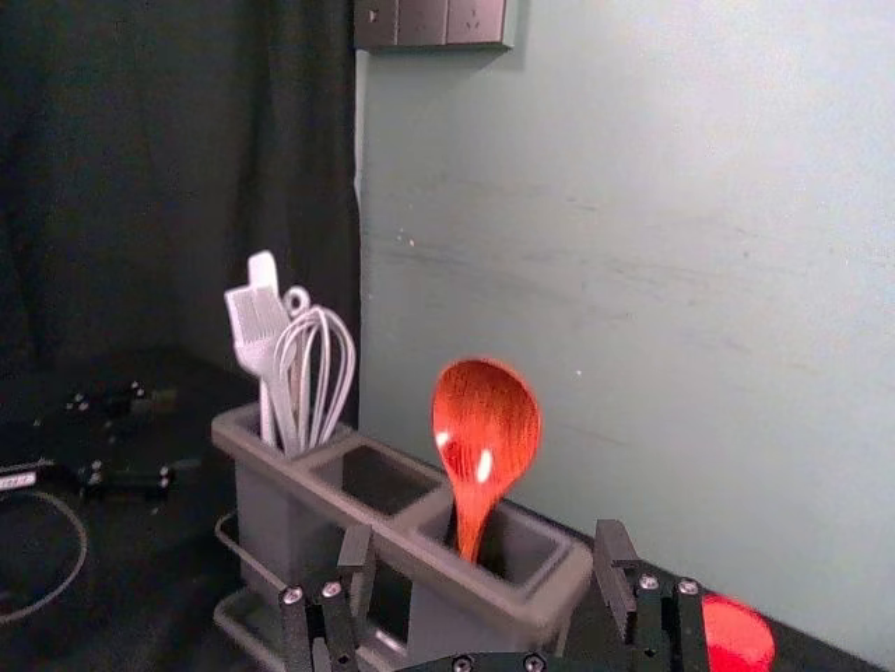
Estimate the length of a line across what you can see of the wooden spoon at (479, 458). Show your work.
Real size ≈ 4.9 cm
Opposite edges: (445, 466), (538, 445)
Apparent size = sqrt((538 - 445)^2 + (466 - 445)^2) = 95 px
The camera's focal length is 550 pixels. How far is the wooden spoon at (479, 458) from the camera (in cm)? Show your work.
Distance = focal length * real size / apparent size = 550 * 4.9 / 95 = 28.4 cm
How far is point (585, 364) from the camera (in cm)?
80.8
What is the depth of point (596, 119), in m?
0.723
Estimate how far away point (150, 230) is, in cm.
80.0
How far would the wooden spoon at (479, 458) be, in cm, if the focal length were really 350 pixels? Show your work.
Distance = focal length * real size / apparent size = 350 * 4.9 / 95 = 18.1 cm
